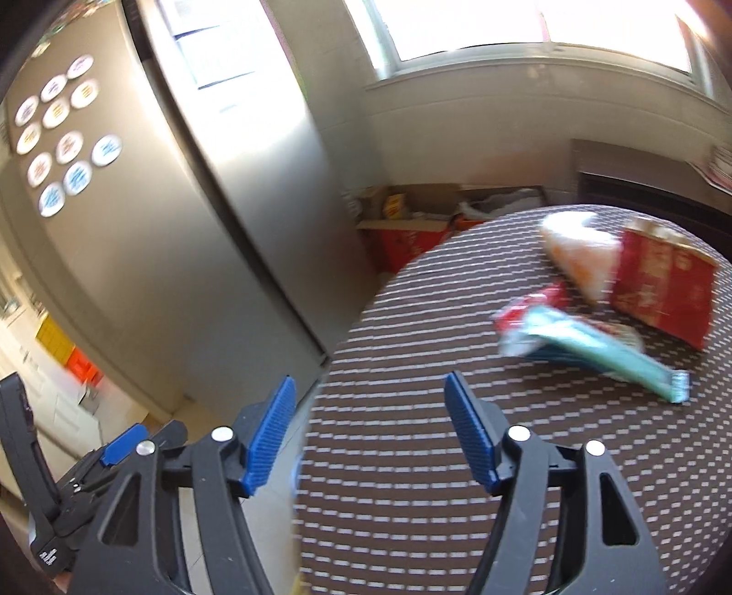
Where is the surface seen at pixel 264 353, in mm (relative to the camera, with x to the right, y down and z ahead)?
(-386, 175, 968)

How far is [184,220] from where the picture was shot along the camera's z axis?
0.639 m

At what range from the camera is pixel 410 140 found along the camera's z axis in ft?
3.830

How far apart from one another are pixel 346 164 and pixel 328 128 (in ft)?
0.787

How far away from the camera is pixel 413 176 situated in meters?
1.311

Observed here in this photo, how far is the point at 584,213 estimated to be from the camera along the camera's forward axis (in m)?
0.228

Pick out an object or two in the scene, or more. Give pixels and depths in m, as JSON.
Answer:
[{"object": "refrigerator", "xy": [151, 256], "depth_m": 0.578}, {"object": "dotted brown cloth", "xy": [412, 458], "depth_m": 0.171}]

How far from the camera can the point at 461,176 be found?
3.851 feet

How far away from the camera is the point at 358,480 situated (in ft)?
0.554

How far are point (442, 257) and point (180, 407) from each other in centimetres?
154.7

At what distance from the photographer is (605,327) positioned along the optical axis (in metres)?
0.169

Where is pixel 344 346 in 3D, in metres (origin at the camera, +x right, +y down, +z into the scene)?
(-0.025, 0.041, 0.277)

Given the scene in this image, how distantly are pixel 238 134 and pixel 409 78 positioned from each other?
0.773 m

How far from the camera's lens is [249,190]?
78.9 centimetres

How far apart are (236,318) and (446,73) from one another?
49.16 inches

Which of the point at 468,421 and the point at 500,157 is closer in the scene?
the point at 468,421

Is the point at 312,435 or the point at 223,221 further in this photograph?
the point at 223,221

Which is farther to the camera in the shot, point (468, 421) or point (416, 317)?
point (416, 317)
